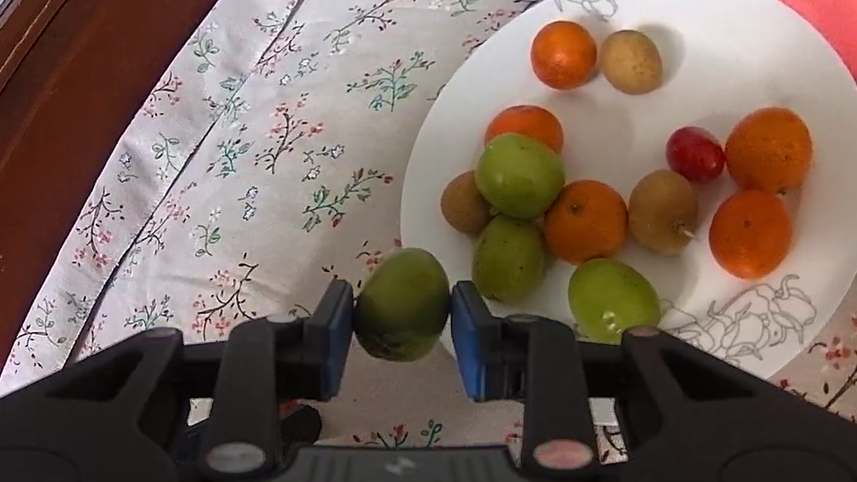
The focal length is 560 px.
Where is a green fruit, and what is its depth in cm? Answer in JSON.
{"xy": [404, 306], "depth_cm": 13.4}
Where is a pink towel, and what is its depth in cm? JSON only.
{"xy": [855, 13], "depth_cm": 15.7}
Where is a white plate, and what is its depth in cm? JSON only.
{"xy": [802, 35], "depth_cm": 17.9}
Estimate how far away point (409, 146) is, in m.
0.295
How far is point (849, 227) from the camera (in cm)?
14.1
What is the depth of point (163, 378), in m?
0.075
